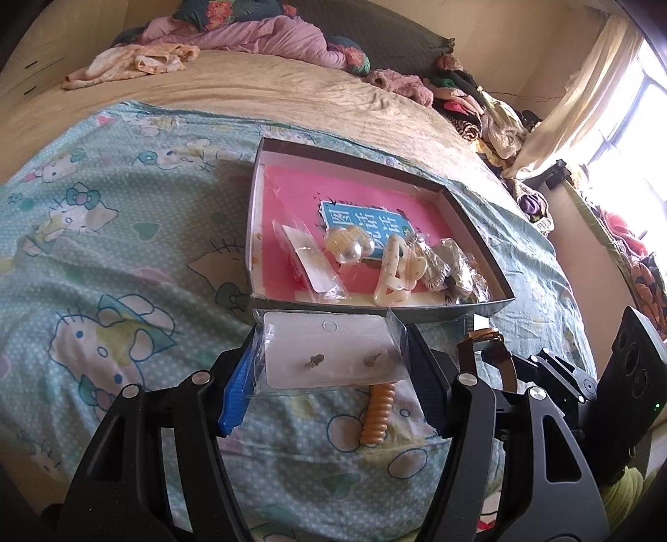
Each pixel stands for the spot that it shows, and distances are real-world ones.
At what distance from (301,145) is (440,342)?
28.0cm

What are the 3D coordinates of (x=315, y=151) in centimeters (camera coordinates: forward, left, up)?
(30.9, 2.2, 14.9)

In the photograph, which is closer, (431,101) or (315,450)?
(315,450)

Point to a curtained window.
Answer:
(617, 117)

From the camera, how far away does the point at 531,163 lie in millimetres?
1294

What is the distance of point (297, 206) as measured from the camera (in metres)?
0.273

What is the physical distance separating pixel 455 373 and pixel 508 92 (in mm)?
2719

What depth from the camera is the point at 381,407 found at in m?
0.165

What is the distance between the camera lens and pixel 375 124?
592 millimetres

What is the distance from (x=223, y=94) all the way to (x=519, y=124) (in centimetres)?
204.6

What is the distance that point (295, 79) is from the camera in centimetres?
70.8

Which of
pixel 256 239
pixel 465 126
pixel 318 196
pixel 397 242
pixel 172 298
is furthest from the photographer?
pixel 465 126

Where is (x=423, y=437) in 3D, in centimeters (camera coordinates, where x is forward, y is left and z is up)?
(16.8, -7.4, -14.1)

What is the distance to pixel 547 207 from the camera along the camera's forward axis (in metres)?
1.288

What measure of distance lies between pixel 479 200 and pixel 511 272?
0.703ft

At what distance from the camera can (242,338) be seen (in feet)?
0.533

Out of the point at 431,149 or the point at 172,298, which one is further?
the point at 431,149

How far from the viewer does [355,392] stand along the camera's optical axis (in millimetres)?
177
